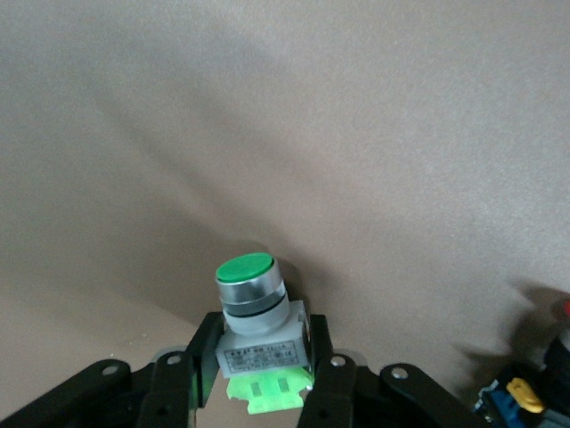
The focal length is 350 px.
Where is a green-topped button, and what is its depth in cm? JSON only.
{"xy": [244, 267], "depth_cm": 14.1}
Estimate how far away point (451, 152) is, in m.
0.138
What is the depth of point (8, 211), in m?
0.162
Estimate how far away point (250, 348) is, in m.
0.136
